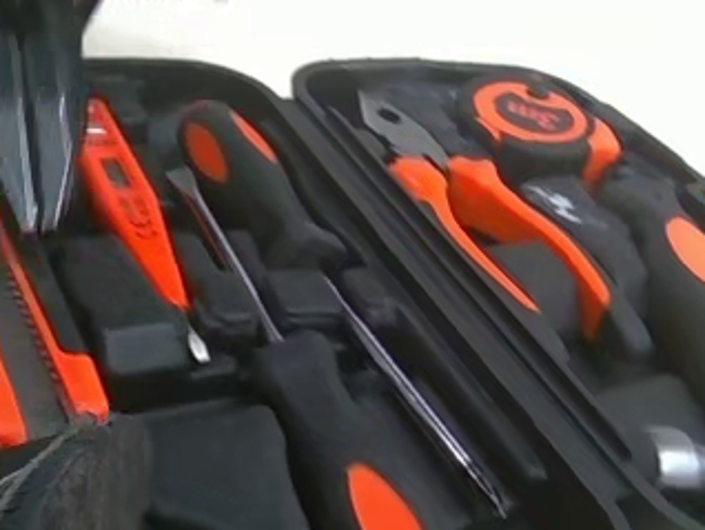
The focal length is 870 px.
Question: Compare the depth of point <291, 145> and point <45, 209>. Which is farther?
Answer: point <291, 145>

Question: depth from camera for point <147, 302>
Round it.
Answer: 0.23 meters

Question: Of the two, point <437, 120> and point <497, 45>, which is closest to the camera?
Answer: point <437, 120>

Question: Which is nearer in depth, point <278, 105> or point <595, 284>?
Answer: point <595, 284>

